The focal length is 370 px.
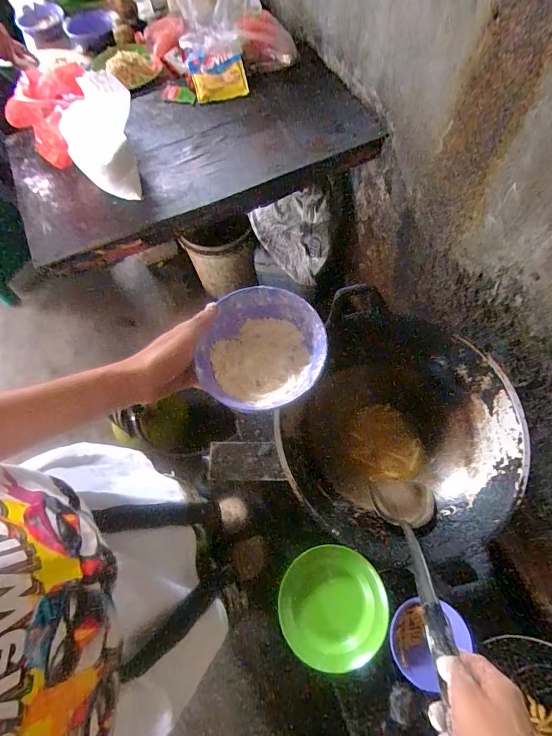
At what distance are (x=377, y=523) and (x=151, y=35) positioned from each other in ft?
4.891

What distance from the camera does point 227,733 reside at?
119.9 cm

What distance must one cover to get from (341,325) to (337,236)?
64.2 cm

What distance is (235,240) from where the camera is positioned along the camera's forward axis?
1.404 metres

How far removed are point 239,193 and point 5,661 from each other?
956mm

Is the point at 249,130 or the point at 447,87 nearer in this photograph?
the point at 447,87

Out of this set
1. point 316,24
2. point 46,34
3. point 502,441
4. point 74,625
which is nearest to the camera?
point 74,625

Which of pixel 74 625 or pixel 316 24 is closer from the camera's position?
pixel 74 625

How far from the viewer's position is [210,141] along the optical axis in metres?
1.007

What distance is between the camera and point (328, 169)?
1.127 metres

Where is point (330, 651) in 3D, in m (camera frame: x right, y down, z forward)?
(0.111, 0.575, 0.761)

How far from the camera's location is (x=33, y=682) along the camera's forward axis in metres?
0.208

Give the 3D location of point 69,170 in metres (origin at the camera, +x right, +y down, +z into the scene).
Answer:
(-0.532, -0.509, 0.965)

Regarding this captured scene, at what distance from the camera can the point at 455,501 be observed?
681 millimetres

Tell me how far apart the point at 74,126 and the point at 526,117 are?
95.5cm

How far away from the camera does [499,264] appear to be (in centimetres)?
82.3

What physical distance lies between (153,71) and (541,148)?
115.7cm

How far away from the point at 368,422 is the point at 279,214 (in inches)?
33.79

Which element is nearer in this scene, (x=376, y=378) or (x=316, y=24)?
(x=376, y=378)

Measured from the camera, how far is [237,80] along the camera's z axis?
1.059 metres

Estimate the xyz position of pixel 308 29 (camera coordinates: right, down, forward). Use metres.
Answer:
(0.097, -1.030, 1.138)

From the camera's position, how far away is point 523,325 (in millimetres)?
820

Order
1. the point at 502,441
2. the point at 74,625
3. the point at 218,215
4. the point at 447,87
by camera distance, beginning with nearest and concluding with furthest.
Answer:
the point at 74,625 → the point at 502,441 → the point at 447,87 → the point at 218,215
